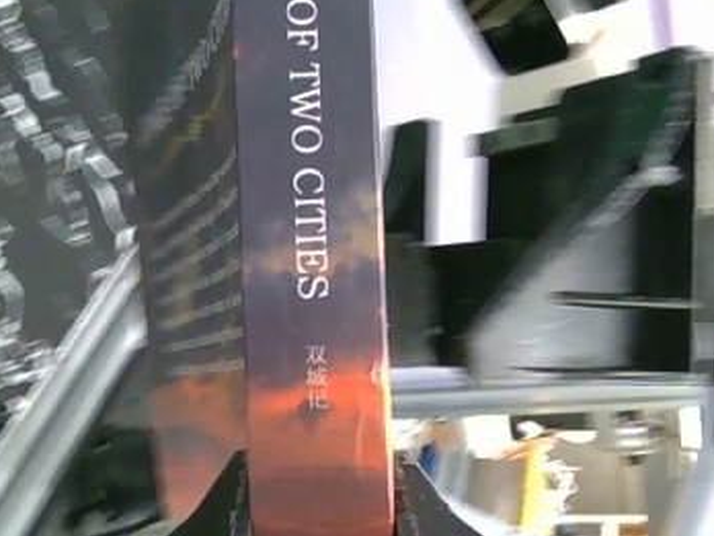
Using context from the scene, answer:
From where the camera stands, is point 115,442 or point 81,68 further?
point 81,68

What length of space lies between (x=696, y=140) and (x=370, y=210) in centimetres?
17.0

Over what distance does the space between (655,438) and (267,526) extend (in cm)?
100.1

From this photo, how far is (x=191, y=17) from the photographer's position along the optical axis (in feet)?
0.46

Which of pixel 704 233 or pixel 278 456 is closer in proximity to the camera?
pixel 278 456

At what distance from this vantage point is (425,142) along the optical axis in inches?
12.74

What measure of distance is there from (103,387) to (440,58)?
35.6 centimetres

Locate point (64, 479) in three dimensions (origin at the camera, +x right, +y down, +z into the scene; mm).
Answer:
(-191, 138, 509)

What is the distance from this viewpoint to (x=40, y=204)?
53.3cm

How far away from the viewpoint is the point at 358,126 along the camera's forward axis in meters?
0.11

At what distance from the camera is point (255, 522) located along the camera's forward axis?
0.10 m

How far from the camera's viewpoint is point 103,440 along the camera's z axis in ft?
1.77

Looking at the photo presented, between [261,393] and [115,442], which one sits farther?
[115,442]

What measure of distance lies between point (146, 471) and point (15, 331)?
12.3cm

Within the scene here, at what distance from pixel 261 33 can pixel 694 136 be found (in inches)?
6.84

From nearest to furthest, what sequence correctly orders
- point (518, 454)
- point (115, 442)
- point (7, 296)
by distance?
1. point (7, 296)
2. point (115, 442)
3. point (518, 454)

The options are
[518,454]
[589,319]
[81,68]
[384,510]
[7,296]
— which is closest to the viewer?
[384,510]

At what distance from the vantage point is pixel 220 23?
11.8 centimetres

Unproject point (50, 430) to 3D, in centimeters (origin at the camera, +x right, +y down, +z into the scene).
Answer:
(-20.2, 10.6, 51.6)

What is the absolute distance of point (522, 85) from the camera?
0.33m

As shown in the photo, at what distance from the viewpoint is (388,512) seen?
0.10m

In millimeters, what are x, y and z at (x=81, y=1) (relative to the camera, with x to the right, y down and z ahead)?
(-202, -194, 603)

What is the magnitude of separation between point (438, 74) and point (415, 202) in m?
0.36
